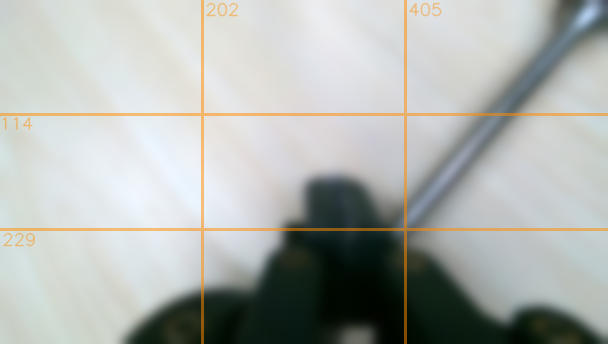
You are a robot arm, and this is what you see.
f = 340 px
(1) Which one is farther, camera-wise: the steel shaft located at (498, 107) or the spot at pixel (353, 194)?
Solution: The steel shaft located at (498, 107)
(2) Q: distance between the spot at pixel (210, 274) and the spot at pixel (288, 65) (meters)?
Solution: Approx. 0.080 metres
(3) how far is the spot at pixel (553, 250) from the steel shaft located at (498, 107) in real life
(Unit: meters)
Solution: Approx. 0.049 metres
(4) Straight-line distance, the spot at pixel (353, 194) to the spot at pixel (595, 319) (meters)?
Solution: Approx. 0.086 metres
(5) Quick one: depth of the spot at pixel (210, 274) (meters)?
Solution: Approx. 0.116 metres
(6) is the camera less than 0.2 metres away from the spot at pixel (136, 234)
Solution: Yes
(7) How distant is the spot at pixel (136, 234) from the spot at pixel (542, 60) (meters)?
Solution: Approx. 0.152 metres
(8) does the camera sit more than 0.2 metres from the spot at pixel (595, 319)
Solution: No
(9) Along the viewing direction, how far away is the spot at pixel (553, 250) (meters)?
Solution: Approx. 0.108 metres
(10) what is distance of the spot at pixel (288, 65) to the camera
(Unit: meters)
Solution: Approx. 0.128 metres
